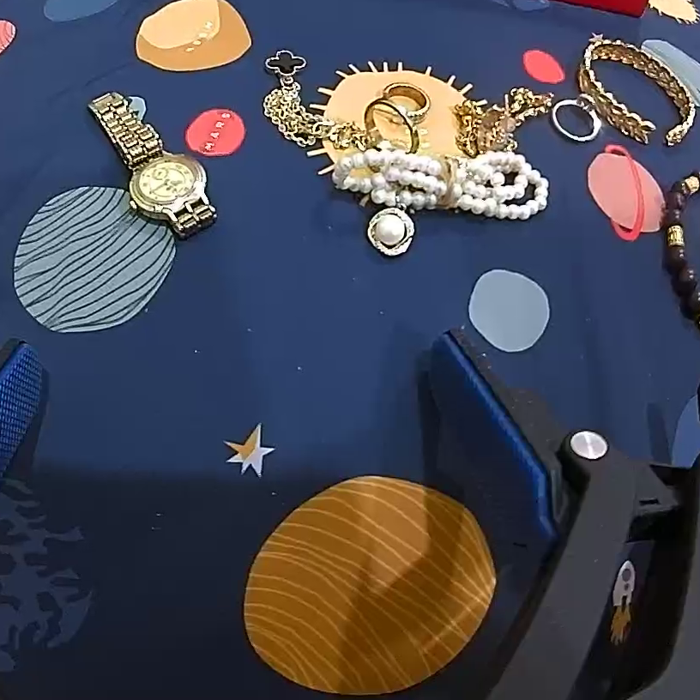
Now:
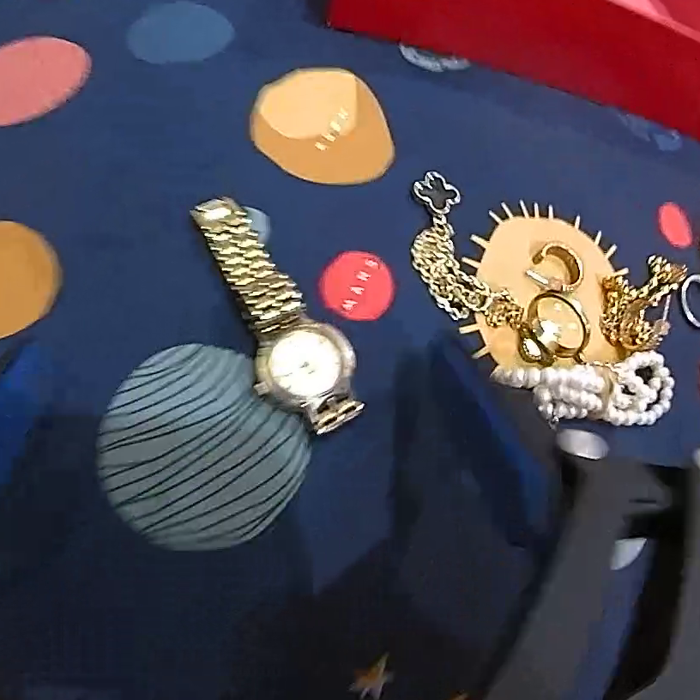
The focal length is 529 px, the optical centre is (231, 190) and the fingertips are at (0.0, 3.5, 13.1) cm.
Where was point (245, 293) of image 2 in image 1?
[122, 145]
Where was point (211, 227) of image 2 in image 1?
[100, 110]
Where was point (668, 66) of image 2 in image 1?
out of view
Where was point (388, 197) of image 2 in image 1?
[243, 72]
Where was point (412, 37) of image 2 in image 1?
out of view
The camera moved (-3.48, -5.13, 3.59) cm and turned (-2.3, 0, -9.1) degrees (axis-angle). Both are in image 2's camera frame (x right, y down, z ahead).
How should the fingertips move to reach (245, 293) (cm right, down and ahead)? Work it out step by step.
Same point in image 1: (122, 145)
Lens distortion: small
Without the rotation = (122, 145) rotated by (2.3, 0, 9.1) degrees = (132, 107)
Disparity in y = 107 − 293 = -186 px
Pixels from centre = 107 − 190 = -83 px
Depth = (focal length × move down − pixels from centre × move ahead) / disparity = (529 × (-5.13) − (-83) × 3.59) / (-186) = (-2713.77 − (-297.97)) / (-186) = -2415.8 / (-186) = 13.0 cm
Right of the camera = (x − centre x) × depth / focal length = (245 − 231) × 13.0 / 529 = 0.3 cm
Down from the camera = (y − centre y) × depth / focal length = (293 − 190) × 13.0 / 529 = 2.5 cm
Offset = (right, down, depth) − fingertips = (0.3, 2.5, 13.0) − (0.0, 3.5, 13.1) = (0.3, -1.0, -0.1) cm
Between the fingers? yes
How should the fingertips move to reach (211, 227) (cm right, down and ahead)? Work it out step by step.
Same point in image 1: (100, 110)
Lens distortion: small
Without the rotation = (100, 110) rotated by (2.3, 0, 9.1) degrees = (115, 68)
Disparity in y = 68 − 227 = -159 px
Pixels from centre = 68 − 190 = -122 px
Depth = (focal length × move down − pixels from centre × move ahead) / disparity = (529 × (-5.13) − (-122) × 3.59) / (-159) = (-2713.77 − (-437.98)) / (-159) = -2275.79 / (-159) = 14.3 cm
Right of the camera = (x − centre x) × depth / focal length = (211 − 231) × 14.3 / 529 = -0.5 cm
Down from the camera = (y − centre y) × depth / focal length = (227 − 190) × 14.3 / 529 = 1.0 cm
Offset = (right, down, depth) − fingertips = (-0.5, 1.0, 14.3) − (0.0, 3.5, 13.1) = (-0.5, -2.5, 1.2) cm
Between the fingers? no
